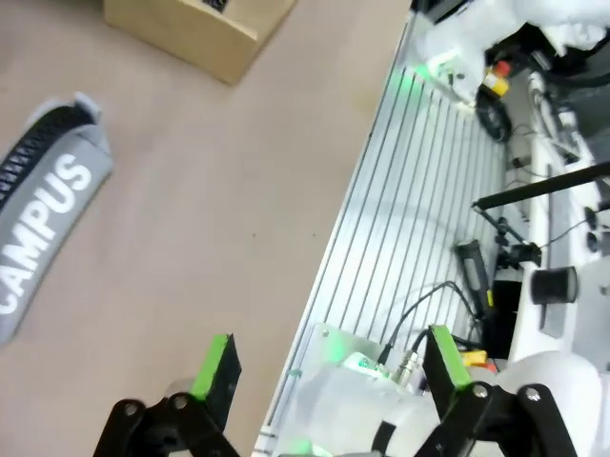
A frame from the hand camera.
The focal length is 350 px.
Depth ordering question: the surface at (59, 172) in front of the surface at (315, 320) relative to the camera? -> Yes.
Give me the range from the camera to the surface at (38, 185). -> Roughly 22.0 cm.
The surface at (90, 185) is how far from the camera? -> Roughly 26.1 cm.
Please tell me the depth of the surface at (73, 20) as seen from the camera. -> Roughly 27.9 cm.
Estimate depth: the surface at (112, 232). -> Roughly 28.8 cm.
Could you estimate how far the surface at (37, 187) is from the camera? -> Roughly 22.0 cm.
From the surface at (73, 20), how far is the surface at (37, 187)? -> Roughly 22.2 cm.
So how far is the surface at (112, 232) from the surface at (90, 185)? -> Roughly 5.1 cm.
